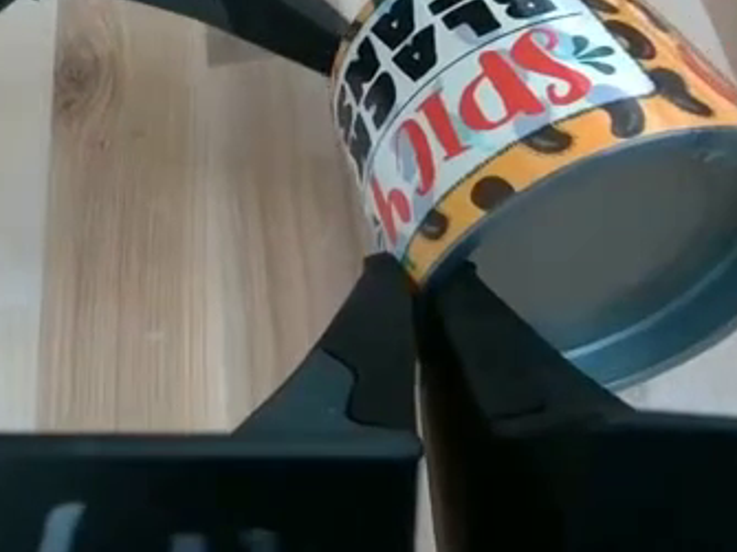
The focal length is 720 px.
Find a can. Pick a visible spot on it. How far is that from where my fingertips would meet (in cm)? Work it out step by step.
Where the fingertips would meet: pixel (399, 293), depth ≈ 10.9 cm
Can: pixel (568, 157), depth ≈ 8.7 cm
Forward = object depth − fingertip depth = 8.7 − 10.9 = -2.2 cm
Right of the fingertips ≈ 1.9 cm
Down from the fingertips ≈ -2.0 cm
Distance = √(forward² + right² + down²) = √((-2.2)² + 1.9² + (-2.0)²) = 3.5 cm
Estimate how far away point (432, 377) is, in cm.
8.1
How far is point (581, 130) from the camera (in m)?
0.089
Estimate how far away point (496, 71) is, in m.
0.100
